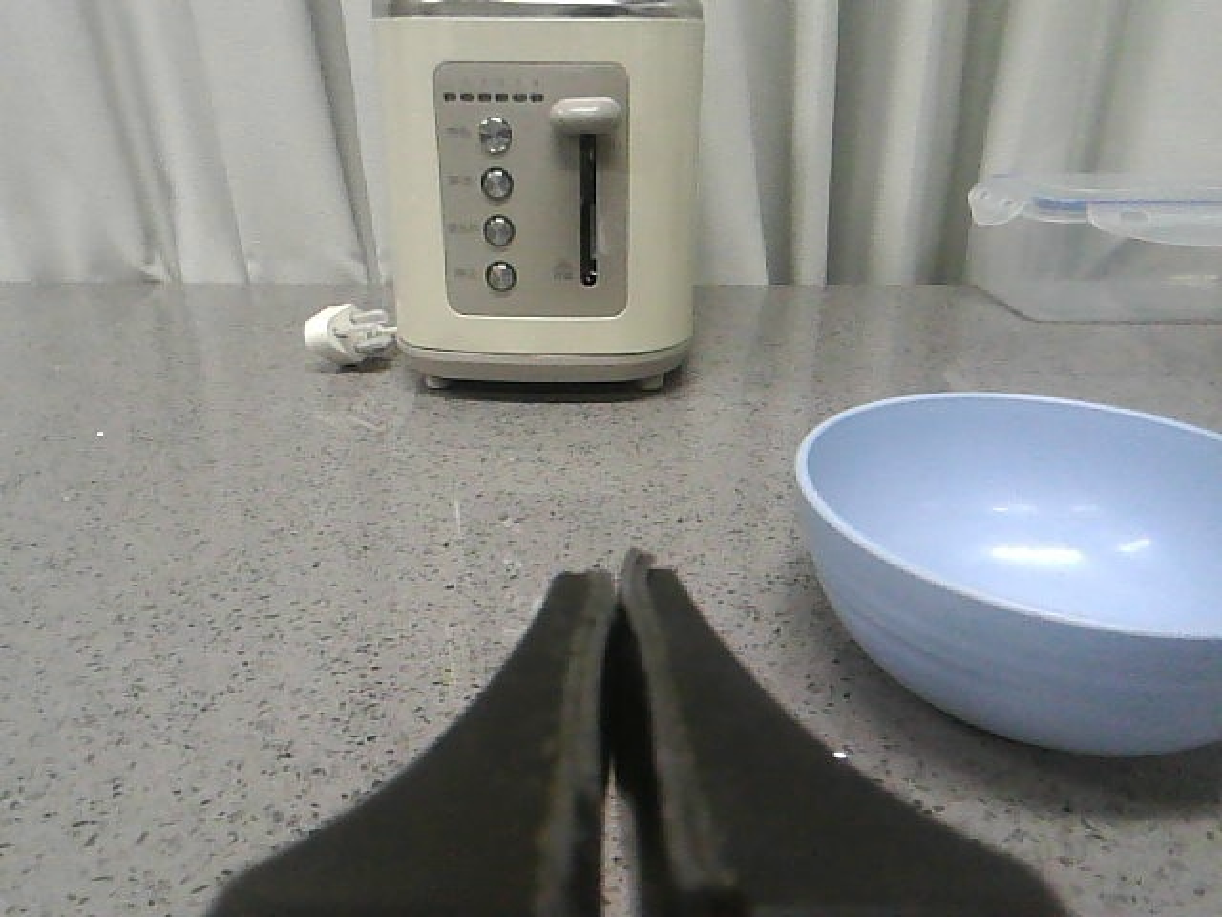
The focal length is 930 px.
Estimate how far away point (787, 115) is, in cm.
66.6
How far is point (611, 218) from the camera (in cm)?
41.9
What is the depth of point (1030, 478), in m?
0.302
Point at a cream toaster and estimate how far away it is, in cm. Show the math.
Pixel: (539, 191)
Edge pixels: (390, 194), (694, 194)
Apparent size = 694 - 390 = 304 px
Physical size ≈ 13.9 cm
Distance from the camera = focal length · physical size / apparent size = 930 · 13.9 / 304 = 42.5 cm
